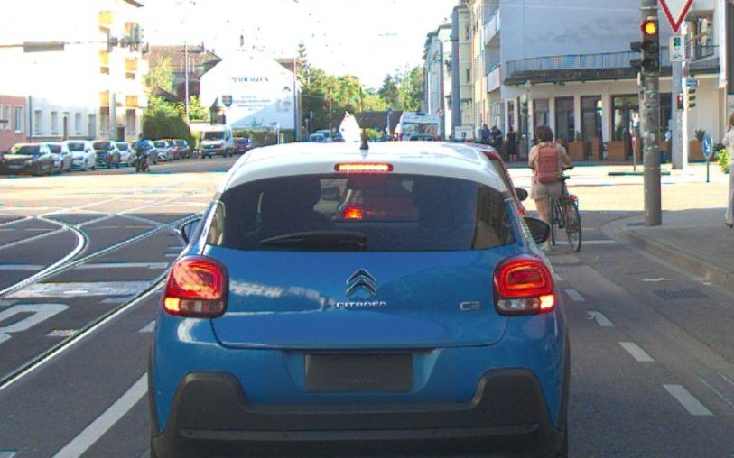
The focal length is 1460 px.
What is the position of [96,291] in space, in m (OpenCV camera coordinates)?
(-2.62, 0.57, 14.60)

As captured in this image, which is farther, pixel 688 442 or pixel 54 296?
pixel 54 296

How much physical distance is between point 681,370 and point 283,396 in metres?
4.72

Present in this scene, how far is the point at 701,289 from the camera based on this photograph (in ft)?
47.2

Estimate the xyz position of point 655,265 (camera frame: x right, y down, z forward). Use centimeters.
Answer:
(339, 42, 1695)

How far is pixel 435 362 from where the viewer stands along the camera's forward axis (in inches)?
219

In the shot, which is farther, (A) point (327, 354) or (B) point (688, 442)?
(B) point (688, 442)

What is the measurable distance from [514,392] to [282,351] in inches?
35.2

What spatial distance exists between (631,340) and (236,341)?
6.06 meters

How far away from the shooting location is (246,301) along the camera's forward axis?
18.6ft

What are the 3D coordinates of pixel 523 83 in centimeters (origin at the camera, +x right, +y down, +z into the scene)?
(778, -689, 7212)

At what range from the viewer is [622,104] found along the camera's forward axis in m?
69.2

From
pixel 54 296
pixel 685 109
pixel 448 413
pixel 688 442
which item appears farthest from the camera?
pixel 685 109

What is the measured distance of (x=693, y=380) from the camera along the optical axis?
9262 mm

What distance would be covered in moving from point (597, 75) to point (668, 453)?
59974mm

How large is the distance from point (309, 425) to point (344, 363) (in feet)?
0.85

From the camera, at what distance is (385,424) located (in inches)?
218

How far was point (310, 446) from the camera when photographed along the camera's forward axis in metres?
5.56

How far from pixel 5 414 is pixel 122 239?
44.0 feet

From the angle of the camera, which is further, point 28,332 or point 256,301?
point 28,332

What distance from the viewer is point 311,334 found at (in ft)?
18.3

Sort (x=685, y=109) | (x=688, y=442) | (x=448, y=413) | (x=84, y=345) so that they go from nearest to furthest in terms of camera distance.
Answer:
(x=448, y=413) → (x=688, y=442) → (x=84, y=345) → (x=685, y=109)

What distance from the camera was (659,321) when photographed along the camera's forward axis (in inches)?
481
